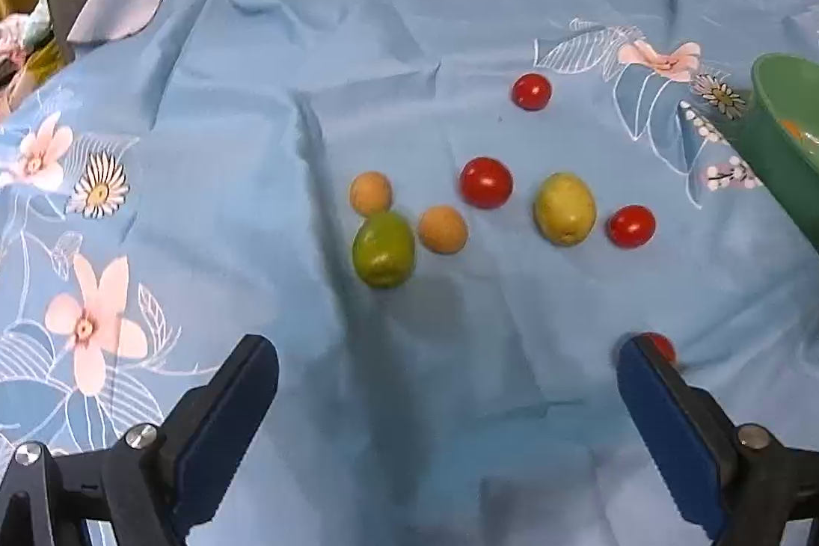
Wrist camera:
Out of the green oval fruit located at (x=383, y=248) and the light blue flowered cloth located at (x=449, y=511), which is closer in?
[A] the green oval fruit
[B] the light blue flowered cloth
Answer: B
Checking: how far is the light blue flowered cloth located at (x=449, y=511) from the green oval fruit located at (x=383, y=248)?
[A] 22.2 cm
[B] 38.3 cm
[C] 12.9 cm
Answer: C
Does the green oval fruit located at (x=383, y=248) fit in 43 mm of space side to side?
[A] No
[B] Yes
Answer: B
